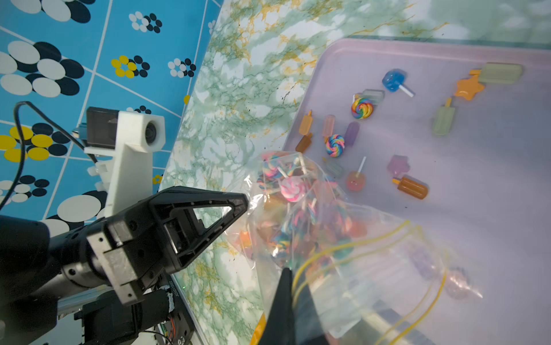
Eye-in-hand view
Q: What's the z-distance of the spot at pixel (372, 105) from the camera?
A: The distance between the lens and the spot at pixel (372, 105) is 23.9 cm.
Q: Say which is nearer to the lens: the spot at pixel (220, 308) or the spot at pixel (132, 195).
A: Of the spot at pixel (220, 308) and the spot at pixel (132, 195), the shallower in depth is the spot at pixel (132, 195).
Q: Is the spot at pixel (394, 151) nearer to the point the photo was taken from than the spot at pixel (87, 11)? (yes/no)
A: Yes.
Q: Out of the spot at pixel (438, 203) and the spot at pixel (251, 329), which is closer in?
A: Of the spot at pixel (438, 203) and the spot at pixel (251, 329), nearest the camera position is the spot at pixel (438, 203).
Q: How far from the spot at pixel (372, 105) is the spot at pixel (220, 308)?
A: The segment joining the spot at pixel (220, 308) and the spot at pixel (372, 105) has a length of 40.7 cm.
